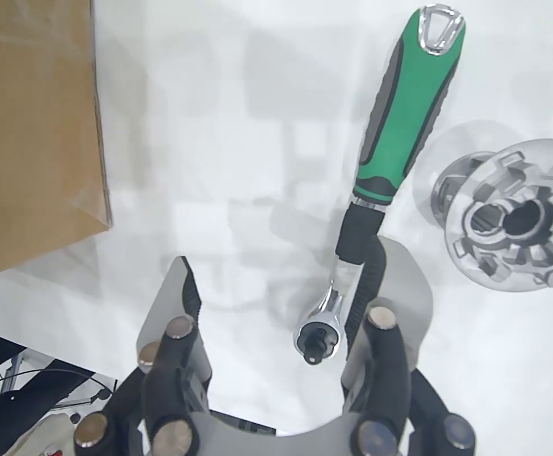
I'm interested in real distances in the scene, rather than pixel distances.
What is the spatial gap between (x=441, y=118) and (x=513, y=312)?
0.424 feet

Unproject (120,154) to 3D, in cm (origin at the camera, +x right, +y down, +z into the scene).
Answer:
(-11.5, -5.1, 20.5)

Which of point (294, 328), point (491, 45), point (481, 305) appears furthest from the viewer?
point (294, 328)

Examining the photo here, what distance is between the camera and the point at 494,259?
4.26 inches

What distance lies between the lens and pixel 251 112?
170 millimetres

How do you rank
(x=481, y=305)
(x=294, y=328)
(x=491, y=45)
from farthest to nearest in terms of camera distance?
(x=294, y=328)
(x=481, y=305)
(x=491, y=45)

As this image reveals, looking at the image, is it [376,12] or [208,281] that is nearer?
[376,12]

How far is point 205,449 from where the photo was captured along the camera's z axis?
5.4 cm

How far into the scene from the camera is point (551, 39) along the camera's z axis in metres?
0.119

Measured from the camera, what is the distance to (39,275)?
272mm

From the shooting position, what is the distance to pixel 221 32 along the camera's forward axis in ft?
0.526

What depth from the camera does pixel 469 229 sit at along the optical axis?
0.112 meters

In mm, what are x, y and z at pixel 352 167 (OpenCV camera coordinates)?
(43, -33, 164)

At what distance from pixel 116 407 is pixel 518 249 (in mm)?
153

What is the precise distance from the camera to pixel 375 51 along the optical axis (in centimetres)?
14.2

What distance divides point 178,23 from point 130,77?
4.8cm

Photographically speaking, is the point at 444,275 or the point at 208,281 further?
the point at 208,281

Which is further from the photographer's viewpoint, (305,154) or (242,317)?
(242,317)

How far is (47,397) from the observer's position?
83.2 centimetres

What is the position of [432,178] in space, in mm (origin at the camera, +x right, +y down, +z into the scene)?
(87, -26, 153)

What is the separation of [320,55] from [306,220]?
0.312ft

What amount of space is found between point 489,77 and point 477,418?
0.771ft

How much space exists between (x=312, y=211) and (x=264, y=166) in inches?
1.65
